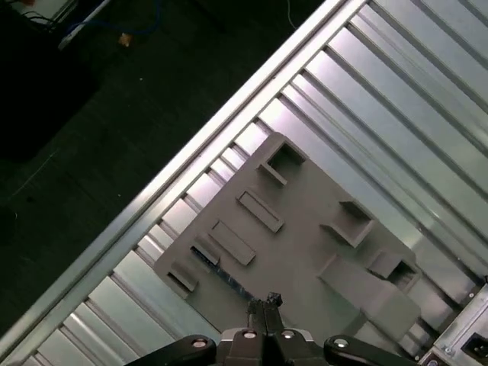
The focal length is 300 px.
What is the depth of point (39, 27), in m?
1.000
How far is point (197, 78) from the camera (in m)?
1.206
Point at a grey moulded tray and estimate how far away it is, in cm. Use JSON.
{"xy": [282, 230], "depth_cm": 33.4}
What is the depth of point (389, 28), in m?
0.355
